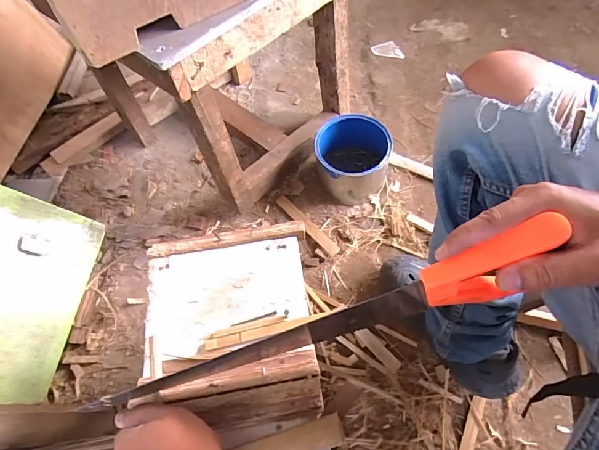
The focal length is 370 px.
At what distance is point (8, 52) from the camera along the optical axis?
88.9 centimetres

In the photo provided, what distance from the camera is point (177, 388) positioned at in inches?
13.55

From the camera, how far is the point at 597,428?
0.28 metres

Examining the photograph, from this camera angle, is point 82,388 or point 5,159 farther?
point 5,159

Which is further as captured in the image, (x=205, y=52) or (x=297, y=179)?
(x=297, y=179)

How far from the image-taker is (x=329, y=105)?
2.738ft

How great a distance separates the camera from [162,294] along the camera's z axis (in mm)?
418

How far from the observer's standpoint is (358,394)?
62.4 centimetres

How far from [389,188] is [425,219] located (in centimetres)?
10.4

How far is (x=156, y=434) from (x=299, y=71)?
0.93 m

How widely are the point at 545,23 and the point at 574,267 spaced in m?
1.23

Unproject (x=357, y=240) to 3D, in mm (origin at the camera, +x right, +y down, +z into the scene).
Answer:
(122, 31, 754)

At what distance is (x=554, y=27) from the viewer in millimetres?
1086

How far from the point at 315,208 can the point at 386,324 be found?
0.28 meters

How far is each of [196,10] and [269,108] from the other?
1.583 ft

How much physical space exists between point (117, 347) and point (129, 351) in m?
0.02

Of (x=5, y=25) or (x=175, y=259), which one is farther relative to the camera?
(x=5, y=25)

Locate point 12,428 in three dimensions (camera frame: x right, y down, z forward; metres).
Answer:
(-0.399, 0.283, 0.520)

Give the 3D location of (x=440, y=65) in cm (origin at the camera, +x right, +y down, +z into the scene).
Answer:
(38.9, -44.0, 100.0)

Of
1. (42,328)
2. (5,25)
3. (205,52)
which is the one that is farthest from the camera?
(5,25)

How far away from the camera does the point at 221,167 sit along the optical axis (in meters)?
0.66

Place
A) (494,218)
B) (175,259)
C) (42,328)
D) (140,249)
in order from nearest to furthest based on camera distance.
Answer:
(494,218), (175,259), (42,328), (140,249)

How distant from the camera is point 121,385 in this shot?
0.66 meters
